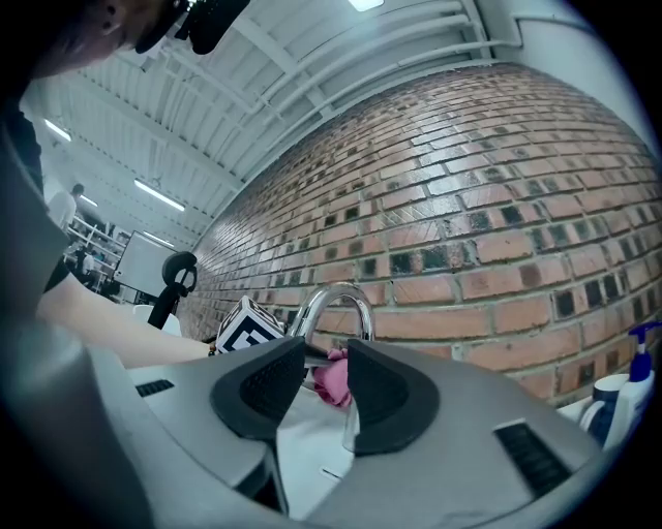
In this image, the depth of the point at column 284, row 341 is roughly 3.8 in.
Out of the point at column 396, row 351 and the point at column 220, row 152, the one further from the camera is the point at column 220, row 152.
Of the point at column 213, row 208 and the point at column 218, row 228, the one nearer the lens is the point at column 218, row 228.
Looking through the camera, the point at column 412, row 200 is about 13.5 in away.
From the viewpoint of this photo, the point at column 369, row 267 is 13.8 in away.
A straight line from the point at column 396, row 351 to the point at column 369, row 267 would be 11.0 in long.
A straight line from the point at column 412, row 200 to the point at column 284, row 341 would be 15.9 in long.
